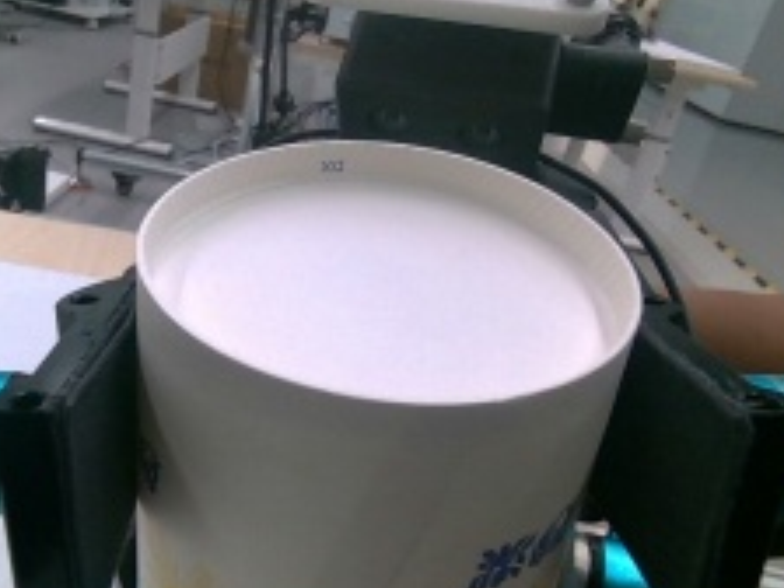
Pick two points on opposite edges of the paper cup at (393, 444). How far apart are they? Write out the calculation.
Real size ≈ 4.8 cm
Edges: (152, 444), (596, 444)
Size in pixels = 596 - 152 = 444 px
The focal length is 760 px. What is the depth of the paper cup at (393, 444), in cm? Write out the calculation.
Distance from the camera = focal length × real size / size in pixels = 760 × 4.8 / 444 = 8.2 cm
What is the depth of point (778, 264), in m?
2.697
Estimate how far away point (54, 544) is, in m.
0.076
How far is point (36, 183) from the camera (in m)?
1.864
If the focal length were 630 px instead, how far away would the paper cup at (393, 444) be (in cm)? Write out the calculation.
Distance from the camera = focal length × real size / size in pixels = 630 × 4.8 / 444 = 6.8 cm
